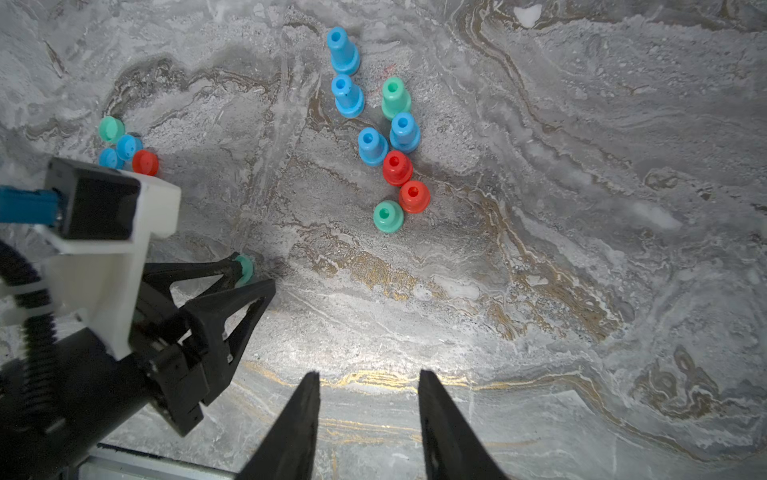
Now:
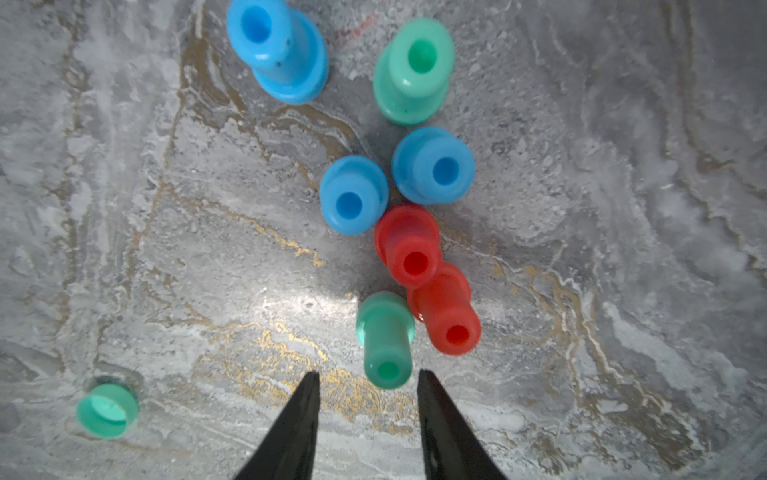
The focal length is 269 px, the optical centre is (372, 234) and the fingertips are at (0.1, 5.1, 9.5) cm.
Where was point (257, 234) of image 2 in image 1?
[329, 176]
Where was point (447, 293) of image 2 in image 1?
[418, 196]
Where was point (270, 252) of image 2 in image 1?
[334, 185]
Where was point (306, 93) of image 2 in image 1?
[355, 110]
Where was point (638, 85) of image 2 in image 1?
[501, 97]
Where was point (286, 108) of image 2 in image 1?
[347, 120]
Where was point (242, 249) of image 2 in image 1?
[322, 184]
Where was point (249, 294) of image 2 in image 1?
[322, 207]
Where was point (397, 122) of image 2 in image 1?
[390, 118]
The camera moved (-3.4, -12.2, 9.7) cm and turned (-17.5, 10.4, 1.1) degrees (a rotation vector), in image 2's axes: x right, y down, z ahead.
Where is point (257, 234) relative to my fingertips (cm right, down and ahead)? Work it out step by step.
Same point in image 1: (329, 176)
Lens distortion: small
Without the rotation = (329, 176) rotated by (17.5, -10.4, -1.1) degrees = (265, 76)
Parallax in y = 76 − 234 = -158 px
Pixels from centre = 76 − 234 = -158 px
Depth = (focal length × move down − pixels from centre × move ahead) ÷ parallax = (269 × (-12.2) − (-158) × 9.7) ÷ (-158) = (-3281.8 − (-1532.6)) ÷ (-158) = -1749.2 ÷ (-158) = 11.1 cm
Right of the camera = (x − centre x) × depth ÷ focal length = (257 − 372) × 11.1 ÷ 269 = -4.7 cm
Down from the camera = (y − centre y) × depth ÷ focal length = (234 − 234) × 11.1 ÷ 269 = 0.0 cm
From the fingertips = (right, down, depth) − fingertips = (-4.7, 0.0, 11.1) − (0.1, 5.1, 9.5) = (-4.8, -5.1, 1.6) cm
Between the fingers? no
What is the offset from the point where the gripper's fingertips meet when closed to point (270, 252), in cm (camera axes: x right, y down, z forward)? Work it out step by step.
Same point in image 1: (334, 185)
Lens distortion: small
Without the rotation = (334, 185) rotated by (17.5, -10.4, -1.1) degrees = (272, 88)
Parallax in y = 88 − 252 = -164 px
Pixels from centre = 88 − 234 = -146 px
Depth = (focal length × move down − pixels from centre × move ahead) ÷ parallax = (269 × (-12.2) − (-146) × 9.7) ÷ (-164) = (-3281.8 − (-1416.2)) ÷ (-164) = -1865.6 ÷ (-164) = 11.4 cm
Right of the camera = (x − centre x) × depth ÷ focal length = (270 − 372) × 11.4 ÷ 269 = -4.3 cm
Down from the camera = (y − centre y) × depth ÷ focal length = (252 − 234) × 11.4 ÷ 269 = 0.8 cm
From the fingertips = (right, down, depth) − fingertips = (-4.3, 0.8, 11.4) − (0.1, 5.1, 9.5) = (-4.4, -4.3, 1.9) cm
Between the fingers? no
